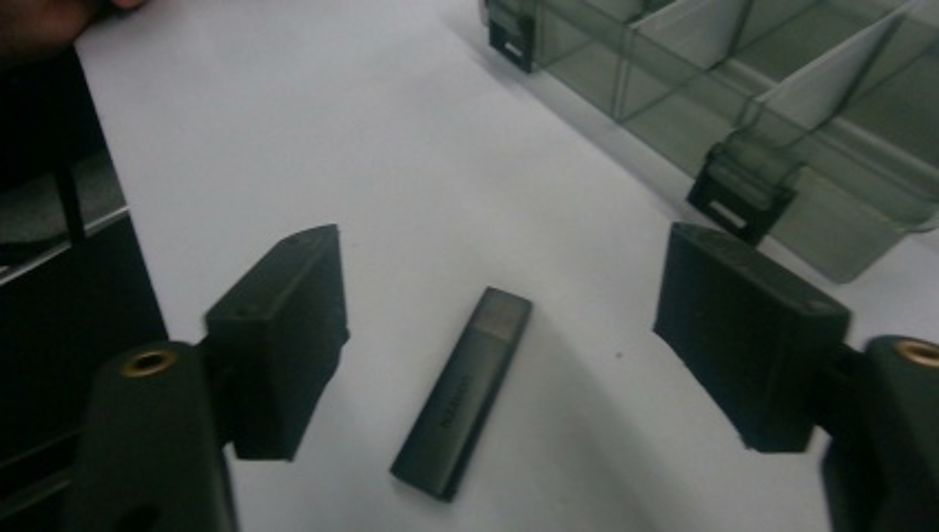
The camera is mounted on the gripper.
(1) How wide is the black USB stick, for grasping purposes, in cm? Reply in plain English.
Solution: roughly 1.6 cm
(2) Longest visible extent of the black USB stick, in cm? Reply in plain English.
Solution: Maybe 6.1 cm.
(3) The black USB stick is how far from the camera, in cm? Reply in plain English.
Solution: 12.3 cm or so.
